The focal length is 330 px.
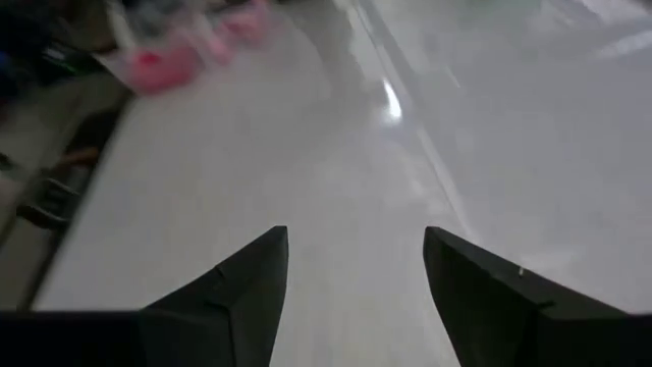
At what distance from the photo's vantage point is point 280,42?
524 mm

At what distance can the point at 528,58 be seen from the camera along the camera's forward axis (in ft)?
1.129

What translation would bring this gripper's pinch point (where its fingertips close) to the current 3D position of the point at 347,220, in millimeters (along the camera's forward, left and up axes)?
(180, -8, -13)

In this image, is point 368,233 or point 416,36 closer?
point 368,233

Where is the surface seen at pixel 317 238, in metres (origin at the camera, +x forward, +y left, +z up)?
(0.288, 0.008, -0.046)

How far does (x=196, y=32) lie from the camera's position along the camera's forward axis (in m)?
0.501

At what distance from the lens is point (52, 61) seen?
27.21 inches

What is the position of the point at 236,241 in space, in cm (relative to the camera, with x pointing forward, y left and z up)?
(31.1, 8.4, -5.3)

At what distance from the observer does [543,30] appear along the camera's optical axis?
363mm

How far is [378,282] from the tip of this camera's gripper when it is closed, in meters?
0.156

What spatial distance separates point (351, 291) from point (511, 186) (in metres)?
0.153

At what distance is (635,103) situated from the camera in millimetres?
280

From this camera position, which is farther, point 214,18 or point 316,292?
point 214,18

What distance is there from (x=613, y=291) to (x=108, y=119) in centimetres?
64.7

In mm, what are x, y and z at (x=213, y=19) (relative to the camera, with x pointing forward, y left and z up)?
(516, 177, 259)

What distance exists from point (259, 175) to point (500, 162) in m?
0.232

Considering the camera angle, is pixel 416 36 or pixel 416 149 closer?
pixel 416 149

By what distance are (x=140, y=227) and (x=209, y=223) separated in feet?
0.295

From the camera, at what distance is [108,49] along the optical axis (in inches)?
26.63

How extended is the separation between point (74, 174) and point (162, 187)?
16.3cm

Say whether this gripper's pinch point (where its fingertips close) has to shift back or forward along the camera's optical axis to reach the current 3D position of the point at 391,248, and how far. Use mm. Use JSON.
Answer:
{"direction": "forward", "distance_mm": 155}

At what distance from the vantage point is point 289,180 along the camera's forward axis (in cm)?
33.7

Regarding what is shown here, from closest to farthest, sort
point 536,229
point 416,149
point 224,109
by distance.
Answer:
point 536,229 < point 416,149 < point 224,109

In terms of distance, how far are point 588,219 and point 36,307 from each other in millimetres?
503

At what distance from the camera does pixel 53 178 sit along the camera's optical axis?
0.425 m

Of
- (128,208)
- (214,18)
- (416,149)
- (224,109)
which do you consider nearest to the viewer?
(416,149)

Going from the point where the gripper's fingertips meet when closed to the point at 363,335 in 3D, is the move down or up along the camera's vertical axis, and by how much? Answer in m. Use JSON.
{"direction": "down", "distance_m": 0.088}
